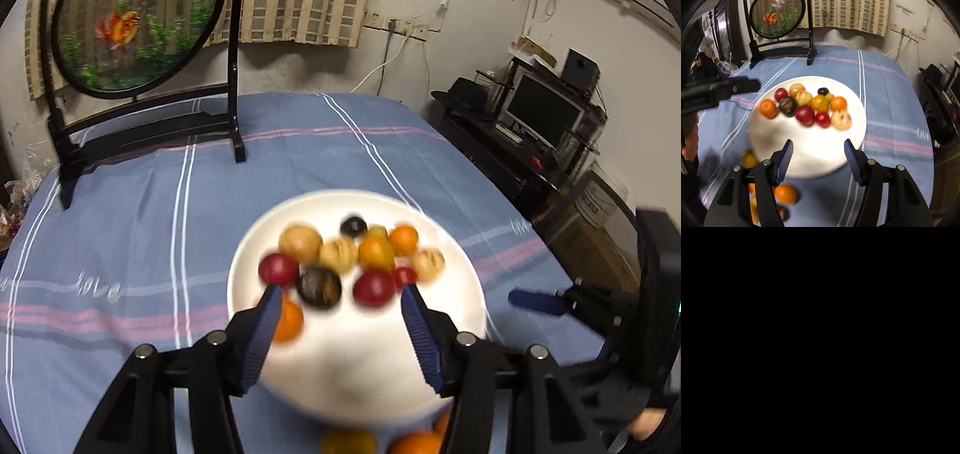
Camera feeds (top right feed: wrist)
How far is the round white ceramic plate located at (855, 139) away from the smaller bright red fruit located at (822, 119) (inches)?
2.9

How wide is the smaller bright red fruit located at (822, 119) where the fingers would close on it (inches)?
1.2

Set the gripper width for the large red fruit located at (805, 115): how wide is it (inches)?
1.5

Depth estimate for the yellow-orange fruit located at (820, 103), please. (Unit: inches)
8.9

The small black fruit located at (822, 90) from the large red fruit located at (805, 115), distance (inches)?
3.6

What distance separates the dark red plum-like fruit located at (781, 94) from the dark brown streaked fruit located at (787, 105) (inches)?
1.6

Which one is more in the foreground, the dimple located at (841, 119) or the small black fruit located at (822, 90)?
dimple

